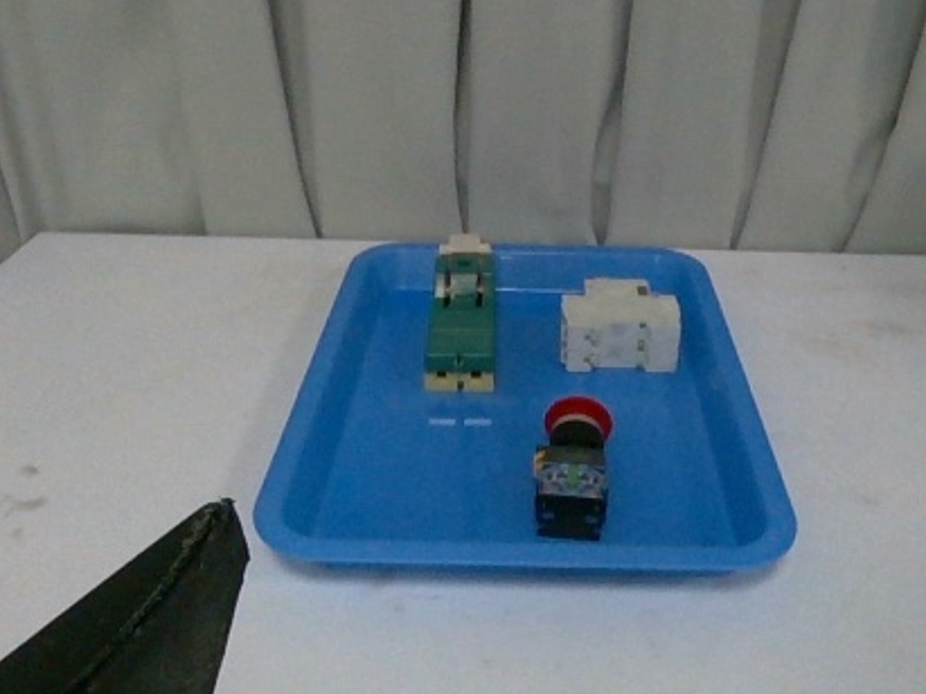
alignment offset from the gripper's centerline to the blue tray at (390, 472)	left: 3.0in, down: 10.1in
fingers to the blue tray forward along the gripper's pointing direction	12.5in
